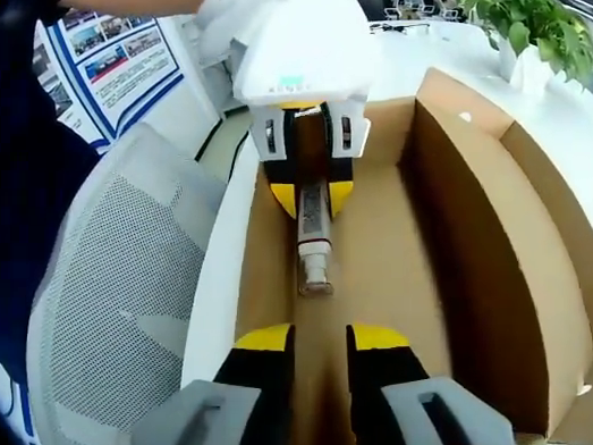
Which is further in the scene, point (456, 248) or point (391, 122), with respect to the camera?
point (391, 122)

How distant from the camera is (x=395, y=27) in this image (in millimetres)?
758

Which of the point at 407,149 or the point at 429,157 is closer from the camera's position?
the point at 429,157

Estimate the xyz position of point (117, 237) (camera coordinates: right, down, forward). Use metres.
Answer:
(-0.212, 0.018, 0.223)

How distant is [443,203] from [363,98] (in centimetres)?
11.6

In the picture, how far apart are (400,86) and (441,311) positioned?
0.429 m

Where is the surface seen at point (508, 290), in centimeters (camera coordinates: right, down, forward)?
(11.9, 4.0, 9.2)

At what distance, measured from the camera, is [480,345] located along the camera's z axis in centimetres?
11.6

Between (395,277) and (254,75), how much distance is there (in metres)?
0.180

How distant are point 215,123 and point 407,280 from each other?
8.066 feet

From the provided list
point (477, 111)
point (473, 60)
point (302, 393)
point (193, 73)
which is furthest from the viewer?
point (193, 73)

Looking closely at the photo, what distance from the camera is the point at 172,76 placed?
1.528 metres

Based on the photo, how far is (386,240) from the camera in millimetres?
210

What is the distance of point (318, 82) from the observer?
0.087 metres

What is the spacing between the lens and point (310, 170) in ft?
0.770

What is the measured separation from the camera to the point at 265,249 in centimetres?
17.0

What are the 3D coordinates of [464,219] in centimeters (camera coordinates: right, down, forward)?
(12.6, -0.2, 14.8)

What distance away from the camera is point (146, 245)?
247 millimetres

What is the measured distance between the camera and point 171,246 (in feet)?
0.893

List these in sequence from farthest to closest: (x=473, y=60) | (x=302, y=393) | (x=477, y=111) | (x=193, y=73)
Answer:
1. (x=193, y=73)
2. (x=473, y=60)
3. (x=477, y=111)
4. (x=302, y=393)

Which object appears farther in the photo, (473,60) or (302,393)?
(473,60)

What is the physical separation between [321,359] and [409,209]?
0.164 metres

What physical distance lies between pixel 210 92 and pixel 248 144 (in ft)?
7.121
